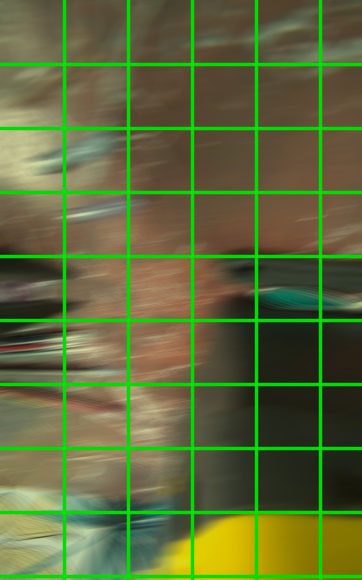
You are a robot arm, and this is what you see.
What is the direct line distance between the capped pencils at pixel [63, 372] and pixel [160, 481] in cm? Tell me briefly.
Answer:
Close to 42.4 cm.
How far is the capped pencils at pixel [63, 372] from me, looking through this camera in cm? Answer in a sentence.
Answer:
It's roughly 23.4 cm from the lens.
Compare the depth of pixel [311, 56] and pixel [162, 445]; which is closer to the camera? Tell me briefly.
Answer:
Pixel [311, 56], I think.
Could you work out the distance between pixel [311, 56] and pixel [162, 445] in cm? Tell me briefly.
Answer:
Close to 47.1 cm.
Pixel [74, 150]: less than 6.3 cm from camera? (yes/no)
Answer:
no
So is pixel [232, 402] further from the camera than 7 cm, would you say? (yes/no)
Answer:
yes
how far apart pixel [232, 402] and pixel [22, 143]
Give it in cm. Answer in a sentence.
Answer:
The distance is about 18.3 cm.
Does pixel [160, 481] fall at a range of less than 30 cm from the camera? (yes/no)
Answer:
no
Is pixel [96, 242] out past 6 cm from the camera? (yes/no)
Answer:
yes
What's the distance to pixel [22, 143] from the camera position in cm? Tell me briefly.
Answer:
Close to 12.1 cm.
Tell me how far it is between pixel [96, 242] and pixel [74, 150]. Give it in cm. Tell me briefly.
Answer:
Close to 5.8 cm.
